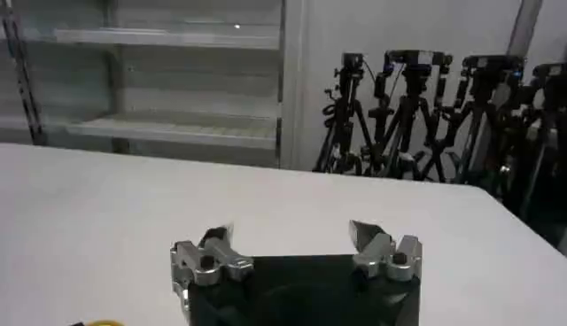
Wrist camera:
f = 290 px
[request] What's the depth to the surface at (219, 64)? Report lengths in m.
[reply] around 1.42 metres
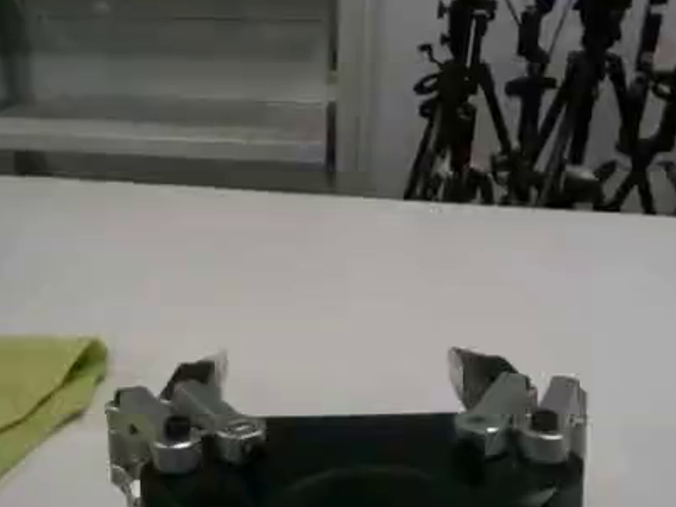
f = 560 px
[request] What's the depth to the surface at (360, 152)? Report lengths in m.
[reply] around 1.58 metres
